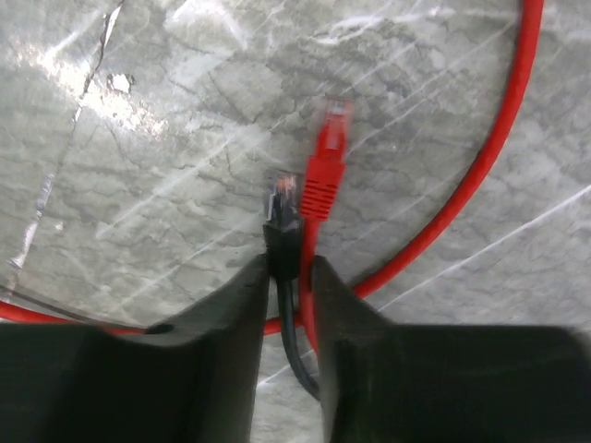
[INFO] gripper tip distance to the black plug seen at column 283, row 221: 2.3 centimetres
